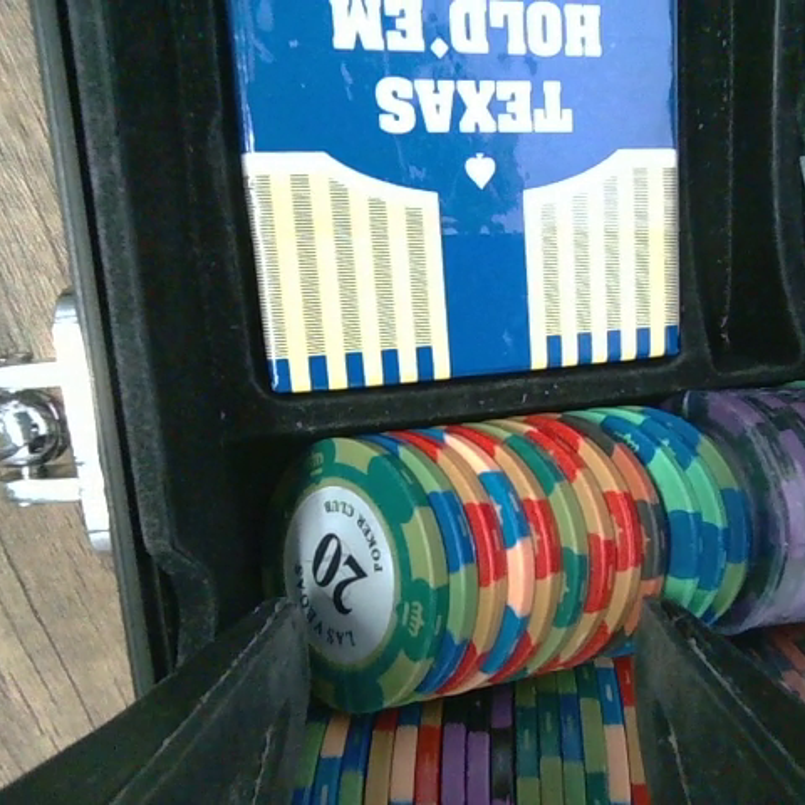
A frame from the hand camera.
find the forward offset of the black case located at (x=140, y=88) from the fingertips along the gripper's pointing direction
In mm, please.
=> 10 millimeters along the approach axis.
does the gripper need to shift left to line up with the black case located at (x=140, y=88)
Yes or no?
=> yes
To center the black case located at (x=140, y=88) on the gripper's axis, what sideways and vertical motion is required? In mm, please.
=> Move 38 millimeters to the left and 73 millimeters up.
